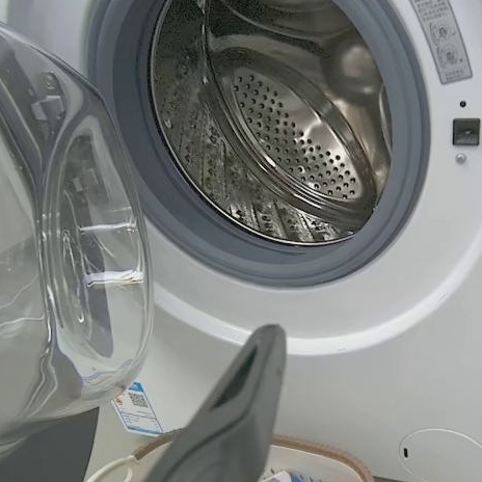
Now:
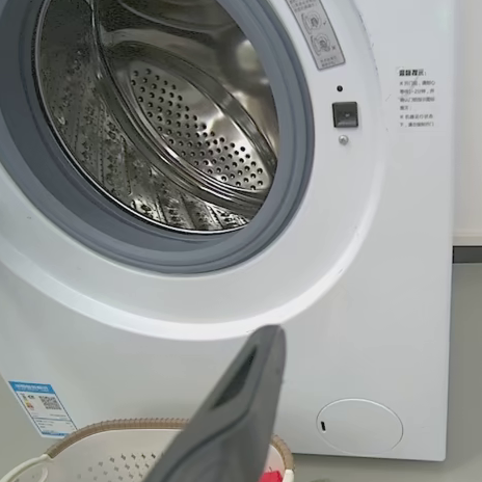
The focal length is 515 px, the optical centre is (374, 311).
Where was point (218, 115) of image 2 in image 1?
[316, 123]
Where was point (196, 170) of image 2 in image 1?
[290, 177]
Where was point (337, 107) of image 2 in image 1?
[457, 123]
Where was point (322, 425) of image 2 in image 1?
[405, 452]
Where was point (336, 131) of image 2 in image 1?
[453, 149]
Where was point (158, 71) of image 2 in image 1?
[261, 77]
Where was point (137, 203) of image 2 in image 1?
[233, 208]
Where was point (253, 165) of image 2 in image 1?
[347, 174]
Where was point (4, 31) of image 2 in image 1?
[125, 35]
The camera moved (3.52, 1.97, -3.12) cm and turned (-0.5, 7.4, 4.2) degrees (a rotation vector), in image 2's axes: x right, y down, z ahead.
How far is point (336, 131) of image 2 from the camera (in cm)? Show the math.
In image 1: (453, 149)
Lens distortion: small
Corrected for the turn = (453, 149) rotated by (0.5, -7.4, -4.2) degrees = (374, 143)
Parallax in x = 374 − 336 = 38 px
Pixels from centre = 374 − 374 = 0 px
Depth = (focal length × move right − pixels from centre × move ahead) ÷ parallax = (515 × 3.52 − 0 × (-3.12)) ÷ 38 = (1812.8 − 0) ÷ 38 = 1812.8 ÷ 38 = 47.7 cm
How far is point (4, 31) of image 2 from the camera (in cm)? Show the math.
In image 1: (125, 35)
Lens distortion: too large to triangulate
Depth by eye ≈ 47.0 cm
